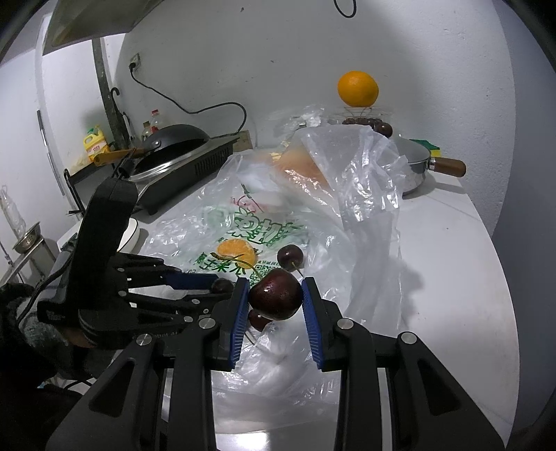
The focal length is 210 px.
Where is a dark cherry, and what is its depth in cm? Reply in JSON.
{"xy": [277, 296], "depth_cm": 10.7}
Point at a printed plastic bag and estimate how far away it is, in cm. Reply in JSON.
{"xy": [277, 372], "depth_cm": 13.9}
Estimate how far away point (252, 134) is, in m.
0.711
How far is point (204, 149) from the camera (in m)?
0.530
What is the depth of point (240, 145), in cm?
72.9
